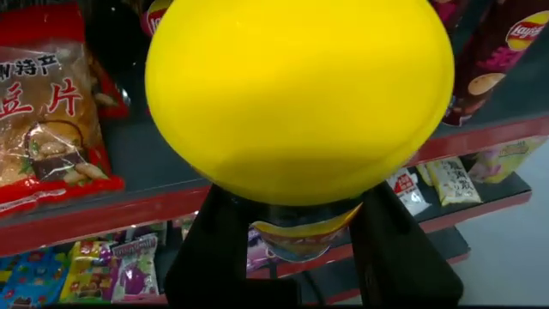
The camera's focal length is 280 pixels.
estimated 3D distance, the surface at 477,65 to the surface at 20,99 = 610 millimetres
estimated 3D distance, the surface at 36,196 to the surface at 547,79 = 887 millimetres
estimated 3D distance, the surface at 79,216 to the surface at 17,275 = 496 millimetres
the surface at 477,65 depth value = 394 millimetres
